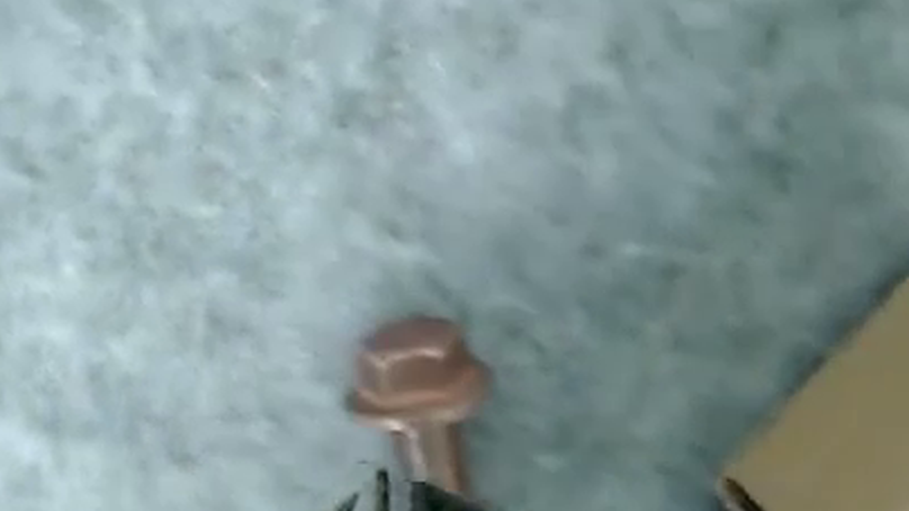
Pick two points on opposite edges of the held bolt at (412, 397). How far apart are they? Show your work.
True size ≈ 1.8 cm
Opposite edges: (351, 385), (476, 411)
Size in pixels = sqrt((476 - 351)^2 + (411 - 385)^2) = 128 px
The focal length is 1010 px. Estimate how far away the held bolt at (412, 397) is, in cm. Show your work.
Depth = focal length * true size / size in pixels = 1010 * 1.8 / 128 = 14.2 cm
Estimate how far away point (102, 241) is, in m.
0.142
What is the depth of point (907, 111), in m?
0.148
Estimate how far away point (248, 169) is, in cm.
14.1
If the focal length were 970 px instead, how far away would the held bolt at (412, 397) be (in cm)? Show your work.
Depth = focal length * true size / size in pixels = 970 * 1.8 / 128 = 13.6 cm
